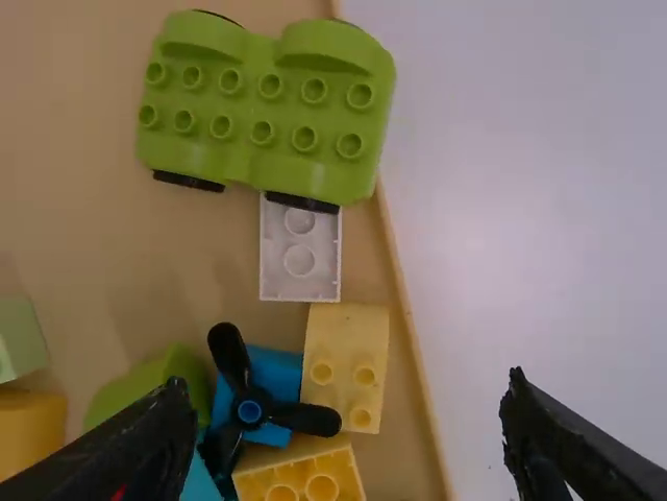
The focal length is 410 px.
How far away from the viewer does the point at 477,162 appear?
0.559ft

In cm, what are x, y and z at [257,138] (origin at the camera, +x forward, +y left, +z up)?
(14.2, 3.0, 4.1)

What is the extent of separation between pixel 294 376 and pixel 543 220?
0.397 feet

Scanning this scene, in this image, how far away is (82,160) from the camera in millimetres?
173

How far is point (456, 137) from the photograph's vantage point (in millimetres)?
170

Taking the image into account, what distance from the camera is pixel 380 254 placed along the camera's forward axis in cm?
17.2

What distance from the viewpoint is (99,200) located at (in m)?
0.175

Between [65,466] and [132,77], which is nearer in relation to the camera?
[65,466]

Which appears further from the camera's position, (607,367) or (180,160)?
(607,367)

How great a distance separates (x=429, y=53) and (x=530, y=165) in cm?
6.3

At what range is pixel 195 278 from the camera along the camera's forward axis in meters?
0.176

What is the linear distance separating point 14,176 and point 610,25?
0.259 m

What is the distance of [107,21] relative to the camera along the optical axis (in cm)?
16.8

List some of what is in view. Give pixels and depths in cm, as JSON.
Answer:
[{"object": "white brick", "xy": [299, 256], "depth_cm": 16.4}, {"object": "black propeller", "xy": [250, 410], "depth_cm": 15.0}, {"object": "pale yellow brick", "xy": [350, 359], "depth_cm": 15.6}]

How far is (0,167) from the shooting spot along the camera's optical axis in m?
0.175

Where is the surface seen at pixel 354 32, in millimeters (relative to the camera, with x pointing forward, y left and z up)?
(133, -4, 73)

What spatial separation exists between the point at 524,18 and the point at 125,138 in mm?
174

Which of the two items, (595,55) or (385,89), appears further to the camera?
(595,55)
